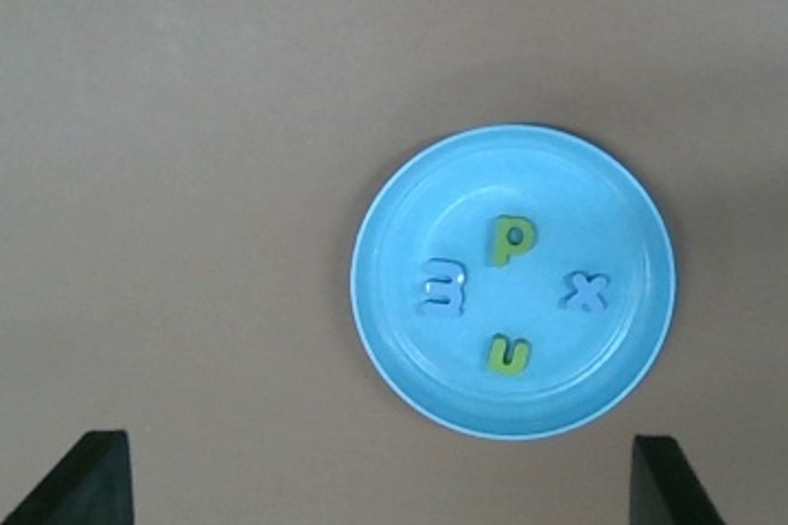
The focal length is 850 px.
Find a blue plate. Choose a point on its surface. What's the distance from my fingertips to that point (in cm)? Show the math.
Where the fingertips would meet: pixel (380, 482), depth ≈ 16.4 cm
Blue plate: pixel (511, 278), depth ≈ 54.6 cm
Forward = object depth - fingertip depth = 54.6 - 16.4 = 38.2 cm
Right of the fingertips ≈ 6.0 cm
Down from the fingertips ≈ 1.3 cm
Total distance = √(forward² + right² + down²) = √(38.2² + 6.0² + 1.3²) = 38.7 cm
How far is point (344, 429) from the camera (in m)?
0.569
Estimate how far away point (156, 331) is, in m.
0.567
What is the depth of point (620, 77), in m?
0.534
